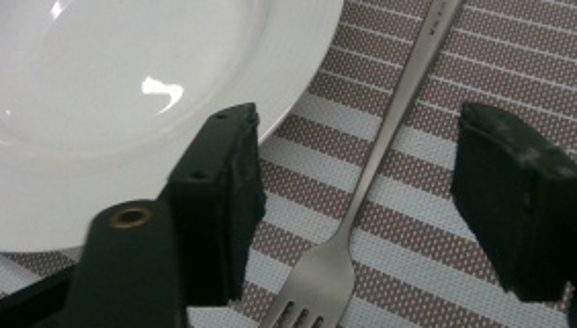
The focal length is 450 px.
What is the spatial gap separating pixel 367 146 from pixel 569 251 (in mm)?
106

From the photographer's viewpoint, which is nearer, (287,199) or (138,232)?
(138,232)

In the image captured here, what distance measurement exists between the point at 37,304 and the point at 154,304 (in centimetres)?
2.6

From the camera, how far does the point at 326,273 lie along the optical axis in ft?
0.538

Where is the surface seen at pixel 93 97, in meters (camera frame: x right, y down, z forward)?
(-0.089, -0.031, 0.212)

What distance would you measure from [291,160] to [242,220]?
9.4 cm

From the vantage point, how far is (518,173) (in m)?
0.078

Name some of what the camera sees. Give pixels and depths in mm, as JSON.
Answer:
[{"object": "fork", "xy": [326, 269], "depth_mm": 164}]

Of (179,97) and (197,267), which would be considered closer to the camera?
(197,267)

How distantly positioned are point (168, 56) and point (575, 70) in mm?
176

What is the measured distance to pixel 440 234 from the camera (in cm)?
16.0

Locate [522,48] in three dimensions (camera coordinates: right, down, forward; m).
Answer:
(0.098, -0.049, 0.177)

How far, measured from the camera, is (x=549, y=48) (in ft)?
0.570

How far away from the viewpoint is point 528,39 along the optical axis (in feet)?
0.582

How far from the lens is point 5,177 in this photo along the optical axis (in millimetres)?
180

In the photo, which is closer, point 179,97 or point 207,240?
point 207,240

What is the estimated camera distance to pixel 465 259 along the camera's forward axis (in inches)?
6.10

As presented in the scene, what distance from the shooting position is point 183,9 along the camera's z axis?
0.215 metres
